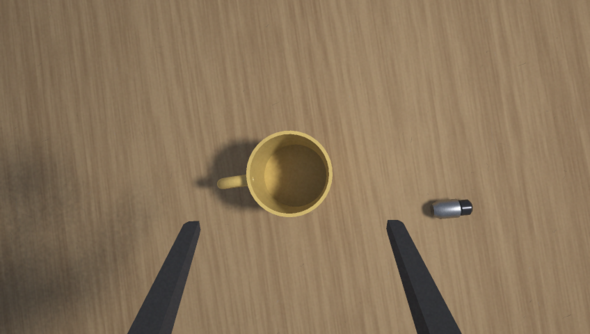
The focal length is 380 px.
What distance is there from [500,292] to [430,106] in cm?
21.4

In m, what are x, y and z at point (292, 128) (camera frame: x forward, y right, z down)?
(0.427, -0.003, -0.043)

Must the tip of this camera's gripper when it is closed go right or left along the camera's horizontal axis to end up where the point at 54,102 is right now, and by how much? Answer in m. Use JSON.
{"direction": "left", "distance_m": 0.283}

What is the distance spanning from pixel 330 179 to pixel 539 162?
0.249 meters

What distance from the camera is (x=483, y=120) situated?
1.362 feet

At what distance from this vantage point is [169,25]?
441 mm

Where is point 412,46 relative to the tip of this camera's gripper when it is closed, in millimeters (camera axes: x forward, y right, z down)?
(309, 131, -152)

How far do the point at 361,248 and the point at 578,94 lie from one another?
0.288m

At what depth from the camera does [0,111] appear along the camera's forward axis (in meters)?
0.449

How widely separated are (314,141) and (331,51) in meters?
0.149

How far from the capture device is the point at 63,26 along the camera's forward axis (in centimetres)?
44.8

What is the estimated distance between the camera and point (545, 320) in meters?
0.403

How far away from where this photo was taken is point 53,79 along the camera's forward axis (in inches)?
17.58

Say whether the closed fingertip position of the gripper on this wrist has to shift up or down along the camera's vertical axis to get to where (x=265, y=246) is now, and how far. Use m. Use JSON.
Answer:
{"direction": "down", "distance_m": 0.071}

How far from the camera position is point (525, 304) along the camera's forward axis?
15.94 inches

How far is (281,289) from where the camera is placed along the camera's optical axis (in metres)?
0.421

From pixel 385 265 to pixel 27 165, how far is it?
1.403ft

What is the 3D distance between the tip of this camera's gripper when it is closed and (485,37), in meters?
0.404

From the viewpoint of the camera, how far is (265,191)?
39.2 centimetres

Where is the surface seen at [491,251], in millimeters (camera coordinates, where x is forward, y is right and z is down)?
(409, 213, 91)

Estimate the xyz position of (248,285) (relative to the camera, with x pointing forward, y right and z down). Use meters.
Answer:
(0.423, -0.052, 0.132)

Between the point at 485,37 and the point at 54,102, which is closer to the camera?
the point at 485,37

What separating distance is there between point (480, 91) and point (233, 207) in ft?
0.991
